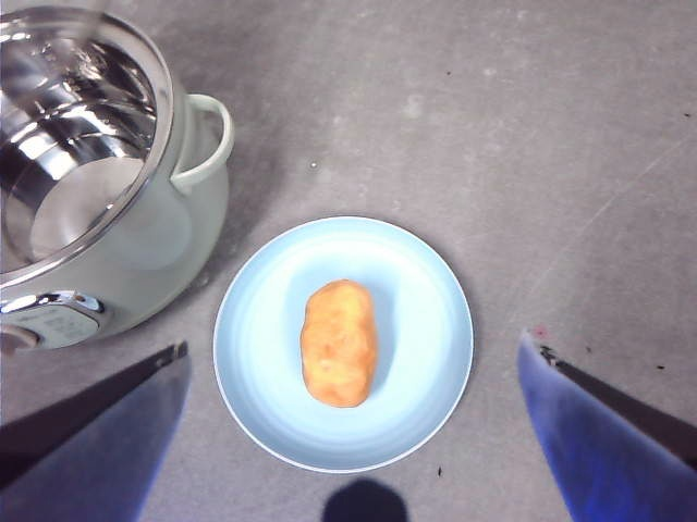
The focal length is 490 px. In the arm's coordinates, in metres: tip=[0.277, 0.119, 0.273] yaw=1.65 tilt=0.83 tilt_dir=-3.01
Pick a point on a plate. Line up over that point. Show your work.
Plate: pixel (436, 327)
Spot straight below the gripper: (371, 446)
Offset right in the picture: about 0.052 m
Offset up in the picture: about 0.090 m
Picture right, in the arm's axes = (cos(yaw), sin(yaw)) = (cos(1.65), sin(1.65)) = (-0.079, 0.997)
Picture up, in the arm's axes = (-sin(yaw), cos(yaw)) = (-0.997, -0.079)
Move = offset right * picture right + offset up * picture up = 0.052 * (-0.079, 0.997) + 0.090 * (-0.997, -0.079) = (-0.094, 0.045) m
New position = tip + move = (0.277, 0.119) + (-0.094, 0.045) = (0.183, 0.164) m
Distance to move = sqrt((-0.094)^2 + 0.045^2) = 0.104 m
Lined up before moving (within 0.02 m)? 0.104 >= 0.02, so no
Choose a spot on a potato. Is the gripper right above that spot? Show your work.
Potato: pixel (340, 342)
Spot straight below the gripper: (371, 446)
Offset right in the picture: about -0.021 m
Offset up in the picture: about 0.064 m
Picture right, in the arm's axes = (cos(yaw), sin(yaw)) = (cos(1.65), sin(1.65)) = (-0.079, 0.997)
Picture up, in the arm's axes = (-sin(yaw), cos(yaw)) = (-0.997, -0.079)
Move = offset right * picture right + offset up * picture up = -0.021 * (-0.079, 0.997) + 0.064 * (-0.997, -0.079) = (-0.062, -0.026) m
New position = tip + move = (0.277, 0.119) + (-0.062, -0.026) = (0.215, 0.093) m
Distance to move = sqrt((-0.062)^2 + (-0.026)^2) = 0.067 m
Lined up (within 0.02 m)? 0.067 >= 0.02, so no
